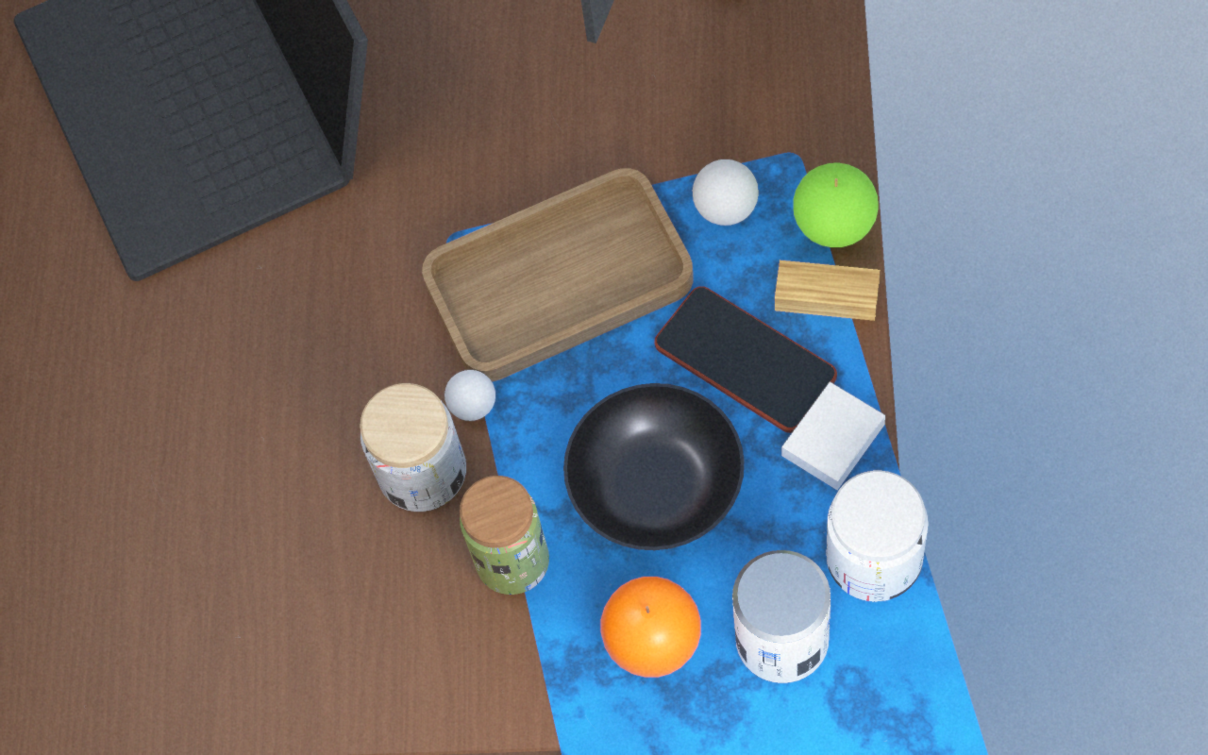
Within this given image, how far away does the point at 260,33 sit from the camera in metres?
2.07

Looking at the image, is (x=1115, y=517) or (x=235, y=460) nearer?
(x=235, y=460)

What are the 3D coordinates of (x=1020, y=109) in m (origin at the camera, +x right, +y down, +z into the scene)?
(0.524, -0.337, 2.839)

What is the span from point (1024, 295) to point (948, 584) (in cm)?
38.4

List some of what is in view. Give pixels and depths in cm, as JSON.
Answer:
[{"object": "phone", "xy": [745, 358], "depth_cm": 190.0}, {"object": "tray", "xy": [558, 274], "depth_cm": 195.3}]

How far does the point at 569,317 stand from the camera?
76.16 inches

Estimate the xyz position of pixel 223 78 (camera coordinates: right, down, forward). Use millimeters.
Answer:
(-347, -272, 2054)

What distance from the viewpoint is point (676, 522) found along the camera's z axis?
1.85 metres

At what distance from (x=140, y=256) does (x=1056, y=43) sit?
1366 millimetres

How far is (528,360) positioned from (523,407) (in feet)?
0.13

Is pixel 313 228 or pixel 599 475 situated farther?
pixel 313 228

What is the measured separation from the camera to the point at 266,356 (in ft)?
6.38

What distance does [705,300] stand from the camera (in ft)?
6.32

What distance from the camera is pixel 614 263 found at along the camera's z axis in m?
1.95

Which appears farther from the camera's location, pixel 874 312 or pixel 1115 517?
pixel 1115 517

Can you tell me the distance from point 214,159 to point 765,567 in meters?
0.66

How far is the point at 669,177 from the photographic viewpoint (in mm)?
1989

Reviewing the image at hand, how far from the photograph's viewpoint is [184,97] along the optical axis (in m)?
2.05
